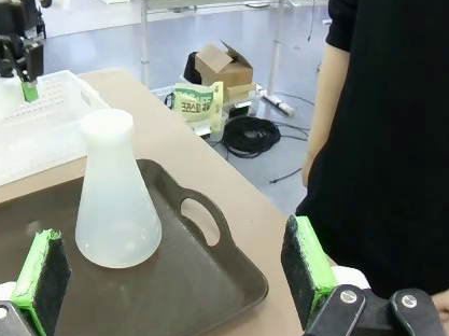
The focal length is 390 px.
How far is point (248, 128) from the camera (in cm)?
216.9
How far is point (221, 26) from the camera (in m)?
4.229
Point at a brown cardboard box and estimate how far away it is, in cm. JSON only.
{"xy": [227, 68], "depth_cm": 207.1}
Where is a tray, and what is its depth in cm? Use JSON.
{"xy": [122, 317], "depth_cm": 37.4}
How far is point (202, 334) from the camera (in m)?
0.350
